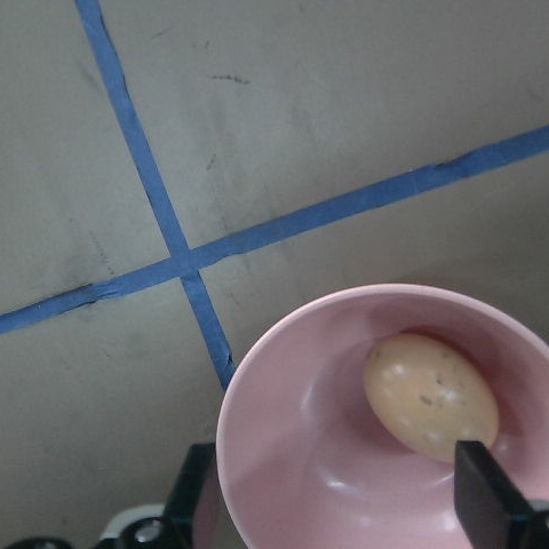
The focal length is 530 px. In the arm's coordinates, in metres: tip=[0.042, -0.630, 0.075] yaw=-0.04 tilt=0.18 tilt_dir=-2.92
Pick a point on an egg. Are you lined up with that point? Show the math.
Egg: pixel (428, 394)
Spot straight below the gripper: (348, 390)
Gap right in the image ≈ 0.031 m
Gap up in the image ≈ 0.010 m
Image right, in the arm's axes = (cos(yaw), sin(yaw)) = (cos(-0.04), sin(-0.04)) = (0.999, -0.040)
Image up, in the arm's axes = (-sin(yaw), cos(yaw)) = (0.040, 0.999)
Move = gap right × image right + gap up × image up = 0.031 × (0.999, -0.040) + 0.010 × (0.040, 0.999) = (0.031, 0.009) m
Goal = tip + move = (0.042, -0.630) + (0.031, 0.009) = (0.073, -0.621) m
Distance to move = √(0.031² + 0.009²) = 0.032 m
Lined up (within 0.02 m)? 0.032 ≥ 0.02, so no
